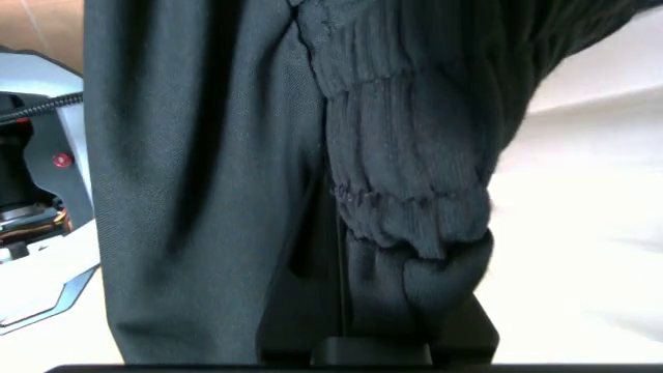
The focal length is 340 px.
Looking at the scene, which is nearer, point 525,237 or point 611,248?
point 611,248

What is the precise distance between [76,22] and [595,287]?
4.661 ft

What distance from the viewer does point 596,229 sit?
27.47 inches

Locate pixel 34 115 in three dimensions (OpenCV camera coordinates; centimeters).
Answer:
(-57.3, -14.4, 63.9)

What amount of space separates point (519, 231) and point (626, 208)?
30.1 cm

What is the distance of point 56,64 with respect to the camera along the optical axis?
2.131ft

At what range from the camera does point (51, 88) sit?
0.641 metres

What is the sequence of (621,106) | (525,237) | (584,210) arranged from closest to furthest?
(621,106) < (584,210) < (525,237)

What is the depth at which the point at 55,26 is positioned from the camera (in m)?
0.821

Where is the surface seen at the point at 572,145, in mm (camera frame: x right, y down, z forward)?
(480, -88, 658)

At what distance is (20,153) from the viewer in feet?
2.152

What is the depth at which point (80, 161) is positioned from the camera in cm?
66.8

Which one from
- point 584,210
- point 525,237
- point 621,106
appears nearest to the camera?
point 621,106

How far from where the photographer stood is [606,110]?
0.573 metres

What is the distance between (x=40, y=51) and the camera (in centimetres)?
81.2

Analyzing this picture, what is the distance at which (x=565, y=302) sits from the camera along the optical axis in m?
0.839

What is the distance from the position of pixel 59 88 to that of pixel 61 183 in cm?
18.7

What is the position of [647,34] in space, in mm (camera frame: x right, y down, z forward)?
(465, -228, 485)

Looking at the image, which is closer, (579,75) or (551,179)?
(579,75)

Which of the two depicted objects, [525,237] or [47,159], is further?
[525,237]

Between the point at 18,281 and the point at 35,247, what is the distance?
0.073 meters

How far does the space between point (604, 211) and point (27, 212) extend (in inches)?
45.87

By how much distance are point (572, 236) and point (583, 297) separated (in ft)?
0.545
